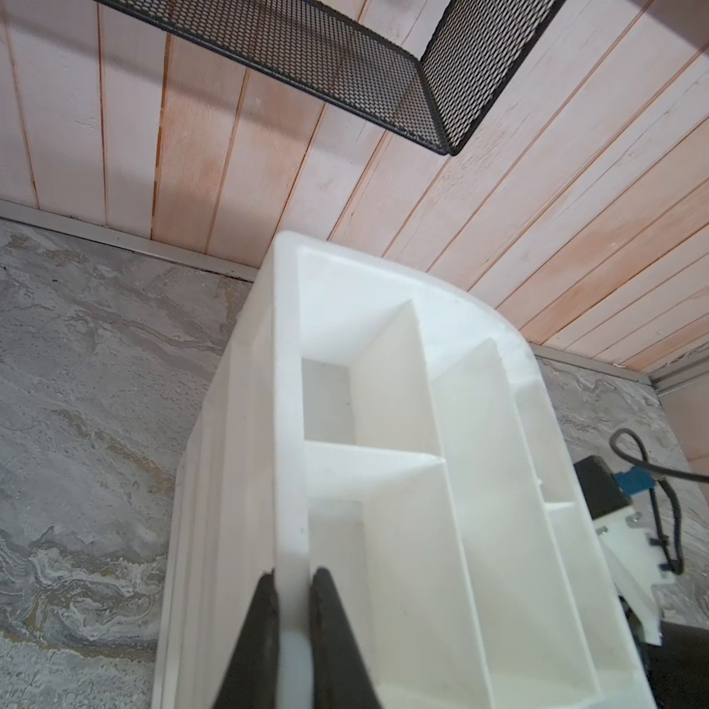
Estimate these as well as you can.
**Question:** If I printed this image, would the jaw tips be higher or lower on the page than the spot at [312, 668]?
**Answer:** higher

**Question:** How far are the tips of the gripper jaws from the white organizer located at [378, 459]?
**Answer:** 0.072 metres

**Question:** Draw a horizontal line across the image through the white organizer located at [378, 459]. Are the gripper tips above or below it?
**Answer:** below

